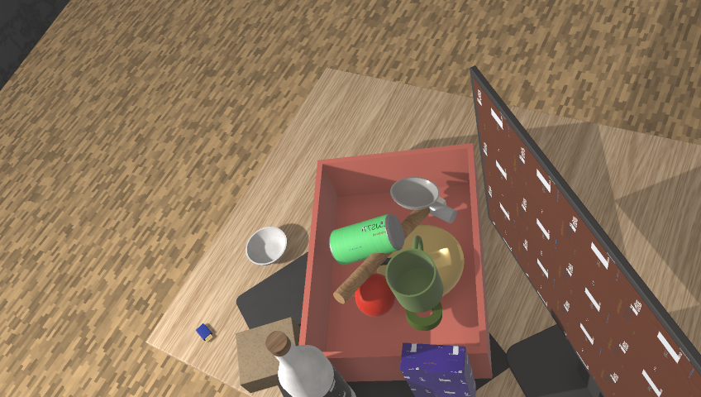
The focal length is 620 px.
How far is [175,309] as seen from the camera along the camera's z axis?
49.42 inches

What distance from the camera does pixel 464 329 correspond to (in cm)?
108.2

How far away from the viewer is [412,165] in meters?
1.202

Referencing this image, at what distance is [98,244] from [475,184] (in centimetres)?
204.8

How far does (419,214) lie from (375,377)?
0.299 meters

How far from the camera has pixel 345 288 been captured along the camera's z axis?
1.030 meters

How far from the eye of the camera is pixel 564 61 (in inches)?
102.04

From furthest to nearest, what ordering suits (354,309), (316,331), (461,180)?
(461,180) → (354,309) → (316,331)

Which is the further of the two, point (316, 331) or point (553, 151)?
point (553, 151)

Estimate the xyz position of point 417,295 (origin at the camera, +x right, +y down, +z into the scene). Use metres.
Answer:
(0.105, 0.153, 0.979)

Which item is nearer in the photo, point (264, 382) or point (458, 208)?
point (264, 382)

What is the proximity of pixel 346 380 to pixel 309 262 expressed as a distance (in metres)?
0.212

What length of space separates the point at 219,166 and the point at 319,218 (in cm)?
167.9

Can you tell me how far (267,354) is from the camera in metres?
1.096

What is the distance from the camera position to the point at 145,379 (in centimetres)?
225.6

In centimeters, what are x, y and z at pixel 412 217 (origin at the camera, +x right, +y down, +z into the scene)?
(11.2, 3.5, 113.6)

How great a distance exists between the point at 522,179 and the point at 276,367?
55.6 centimetres

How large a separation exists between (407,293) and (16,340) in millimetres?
2062

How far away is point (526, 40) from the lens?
2.708 m

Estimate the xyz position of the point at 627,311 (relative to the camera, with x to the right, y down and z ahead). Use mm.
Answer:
(279, 114, 628)

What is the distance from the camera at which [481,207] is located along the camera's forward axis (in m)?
1.212

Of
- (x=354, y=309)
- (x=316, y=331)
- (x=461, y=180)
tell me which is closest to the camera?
(x=316, y=331)
